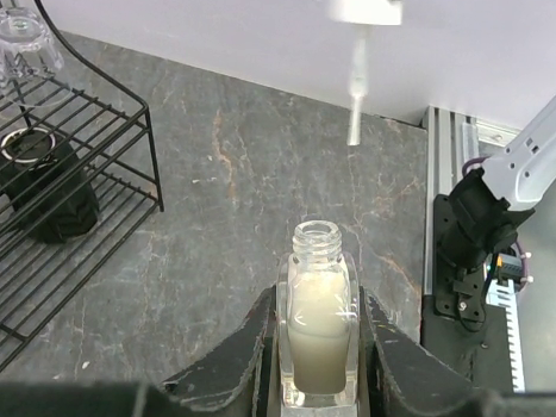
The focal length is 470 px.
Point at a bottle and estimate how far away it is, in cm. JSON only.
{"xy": [317, 298], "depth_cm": 11.6}
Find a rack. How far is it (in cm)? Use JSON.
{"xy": [7, 281], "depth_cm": 49.4}
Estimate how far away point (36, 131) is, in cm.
46.0
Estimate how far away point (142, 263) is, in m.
0.544
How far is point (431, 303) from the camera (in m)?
0.594
